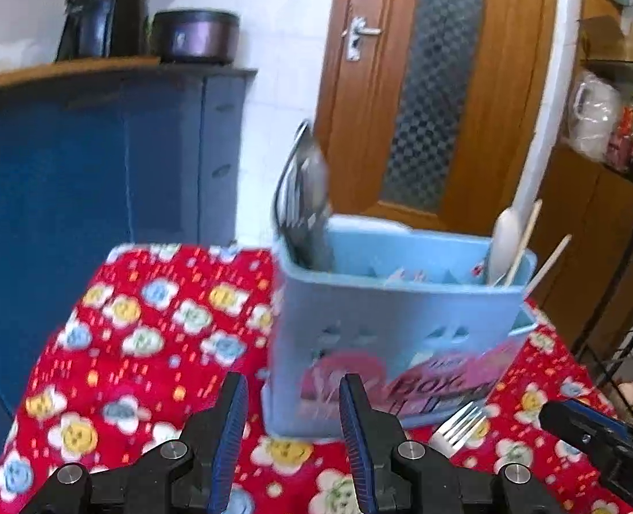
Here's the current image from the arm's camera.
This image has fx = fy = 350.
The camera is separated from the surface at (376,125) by 127.8 centimetres.
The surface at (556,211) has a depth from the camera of 101.9 centimetres.
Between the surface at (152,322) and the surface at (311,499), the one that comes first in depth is the surface at (311,499).
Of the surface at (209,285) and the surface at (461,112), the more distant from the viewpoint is the surface at (461,112).
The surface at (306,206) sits 19.5 centimetres from the camera.
